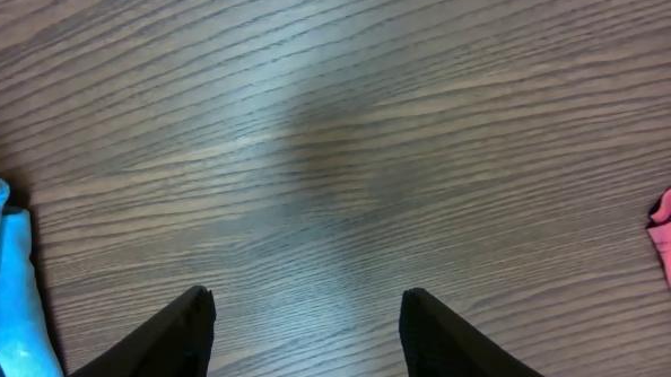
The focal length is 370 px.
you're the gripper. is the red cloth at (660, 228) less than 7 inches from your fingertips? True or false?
False.
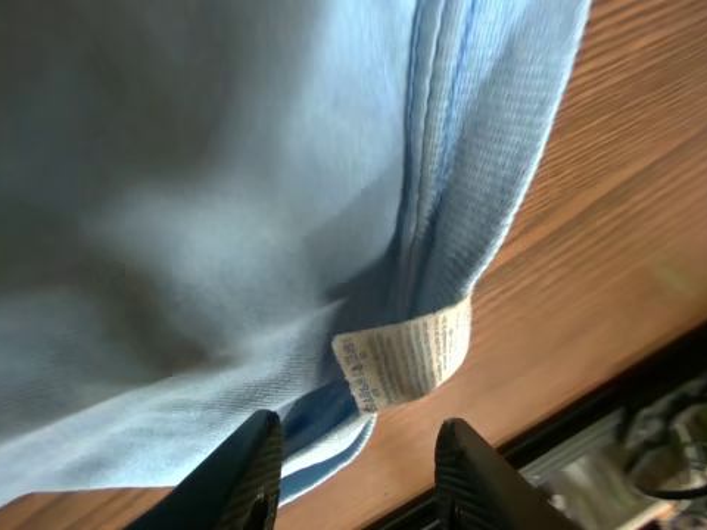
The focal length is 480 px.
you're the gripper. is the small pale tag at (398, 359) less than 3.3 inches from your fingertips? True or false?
True.
